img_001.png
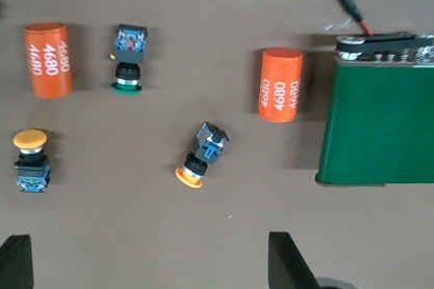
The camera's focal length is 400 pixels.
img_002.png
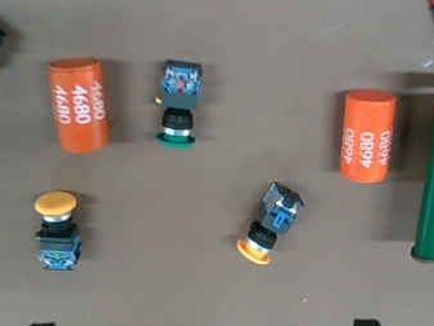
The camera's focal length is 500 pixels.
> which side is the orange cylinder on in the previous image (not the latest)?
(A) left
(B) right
A
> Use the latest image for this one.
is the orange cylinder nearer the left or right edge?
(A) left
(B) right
A
